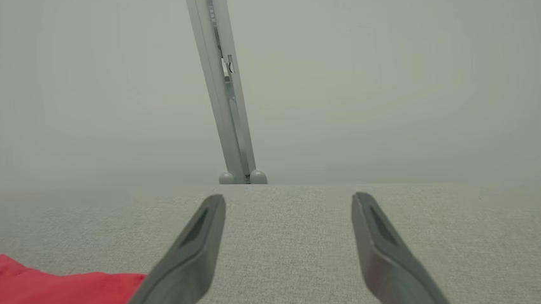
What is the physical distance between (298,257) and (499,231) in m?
0.197

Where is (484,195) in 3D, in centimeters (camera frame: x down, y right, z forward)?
(5.0, 24.9, 35.0)

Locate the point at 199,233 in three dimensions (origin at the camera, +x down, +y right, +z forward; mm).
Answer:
(23, -20, 86)

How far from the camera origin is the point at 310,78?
2.049 feet

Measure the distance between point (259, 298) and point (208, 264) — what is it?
0.597 ft

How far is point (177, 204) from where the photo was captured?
40.8cm

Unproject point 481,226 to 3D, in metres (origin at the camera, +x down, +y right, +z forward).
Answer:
(0.074, 0.208, 0.295)

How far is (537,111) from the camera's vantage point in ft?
1.771

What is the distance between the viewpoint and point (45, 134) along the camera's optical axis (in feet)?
2.765

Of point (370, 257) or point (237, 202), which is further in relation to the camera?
point (237, 202)

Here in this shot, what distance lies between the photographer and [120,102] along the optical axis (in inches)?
29.36

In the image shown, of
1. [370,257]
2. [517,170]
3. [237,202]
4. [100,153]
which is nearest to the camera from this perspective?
[370,257]

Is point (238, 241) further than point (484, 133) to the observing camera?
No

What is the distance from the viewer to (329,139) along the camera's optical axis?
66.8 centimetres

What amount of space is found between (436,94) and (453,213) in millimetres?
325

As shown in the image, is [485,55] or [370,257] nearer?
[370,257]

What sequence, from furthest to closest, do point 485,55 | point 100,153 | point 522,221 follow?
point 100,153, point 485,55, point 522,221

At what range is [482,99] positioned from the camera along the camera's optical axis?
0.558 m

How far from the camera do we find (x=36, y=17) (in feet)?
2.309

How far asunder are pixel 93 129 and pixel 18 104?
0.707ft

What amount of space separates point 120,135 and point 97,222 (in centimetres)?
44.9

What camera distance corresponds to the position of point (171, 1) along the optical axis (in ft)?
2.042

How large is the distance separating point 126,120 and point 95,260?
51.4 cm
